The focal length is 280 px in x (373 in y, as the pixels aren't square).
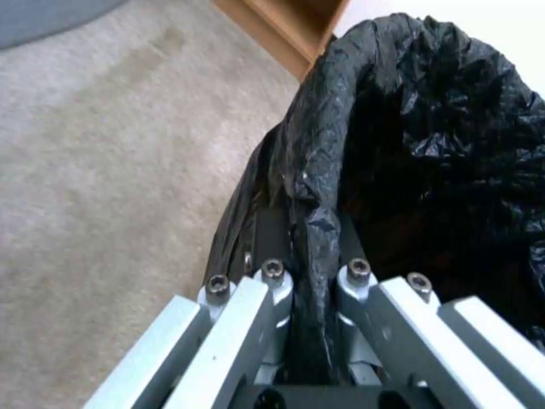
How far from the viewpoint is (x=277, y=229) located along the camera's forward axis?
0.113 metres

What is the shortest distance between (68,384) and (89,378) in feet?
0.055

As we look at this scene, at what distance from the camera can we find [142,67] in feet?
1.691

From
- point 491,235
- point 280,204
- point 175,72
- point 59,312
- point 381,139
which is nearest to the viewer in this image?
point 280,204

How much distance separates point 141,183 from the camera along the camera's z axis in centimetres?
40.4

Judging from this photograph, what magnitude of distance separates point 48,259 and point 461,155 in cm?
40.9

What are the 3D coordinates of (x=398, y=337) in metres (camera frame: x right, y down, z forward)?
(0.034, 0.027, 0.074)

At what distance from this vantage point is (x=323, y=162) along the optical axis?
11.4 cm

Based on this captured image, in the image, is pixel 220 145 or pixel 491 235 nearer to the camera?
pixel 491 235

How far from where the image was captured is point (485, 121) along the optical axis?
190 mm

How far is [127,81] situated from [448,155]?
49.0cm

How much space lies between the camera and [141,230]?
37.3cm

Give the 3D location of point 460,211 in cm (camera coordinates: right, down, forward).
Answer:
(15.7, 0.5, 23.0)

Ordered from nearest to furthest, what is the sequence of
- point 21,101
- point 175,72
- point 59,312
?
point 59,312 → point 21,101 → point 175,72

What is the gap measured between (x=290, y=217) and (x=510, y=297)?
216 mm

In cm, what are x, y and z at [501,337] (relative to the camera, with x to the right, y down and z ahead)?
(5.6, 2.5, 6.8)

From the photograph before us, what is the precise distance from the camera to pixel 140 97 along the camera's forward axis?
480 mm

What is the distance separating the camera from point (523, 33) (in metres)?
0.878

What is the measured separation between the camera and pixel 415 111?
186 mm

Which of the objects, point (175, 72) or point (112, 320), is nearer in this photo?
point (112, 320)

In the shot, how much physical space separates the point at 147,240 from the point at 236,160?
8.39 inches

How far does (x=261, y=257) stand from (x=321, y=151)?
0.042 metres

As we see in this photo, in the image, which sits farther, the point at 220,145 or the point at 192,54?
the point at 192,54
